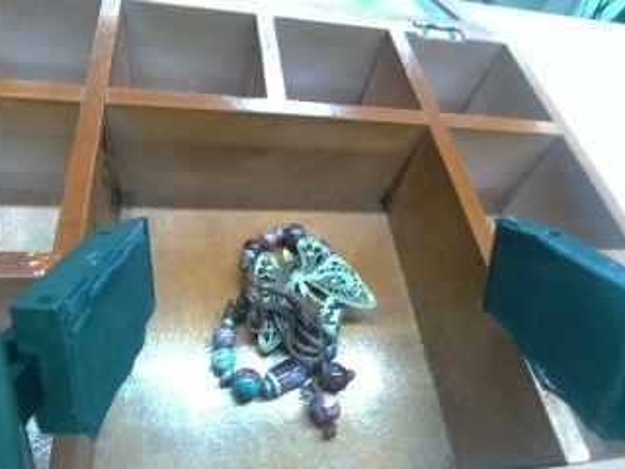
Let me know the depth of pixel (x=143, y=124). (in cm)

14.5 centimetres

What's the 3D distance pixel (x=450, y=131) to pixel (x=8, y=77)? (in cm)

19.8 centimetres

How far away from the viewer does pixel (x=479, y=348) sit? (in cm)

14.1 centimetres

